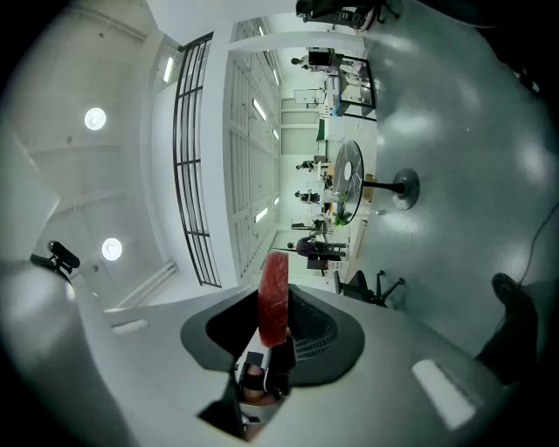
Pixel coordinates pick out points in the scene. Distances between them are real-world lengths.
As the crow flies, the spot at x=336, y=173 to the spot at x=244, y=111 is 3.223 meters.
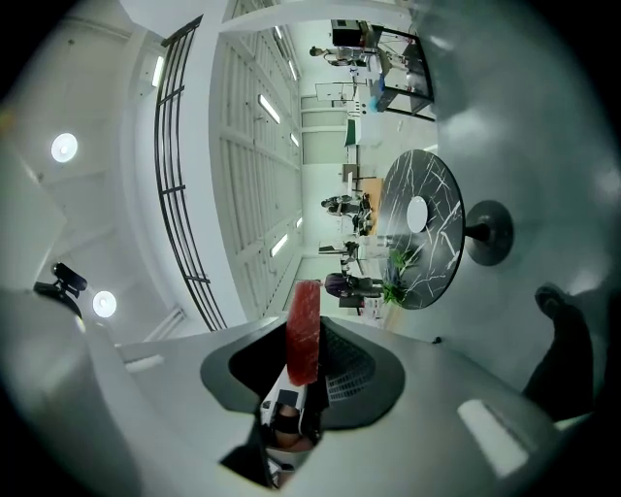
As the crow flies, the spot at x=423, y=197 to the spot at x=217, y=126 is 2.159 meters.
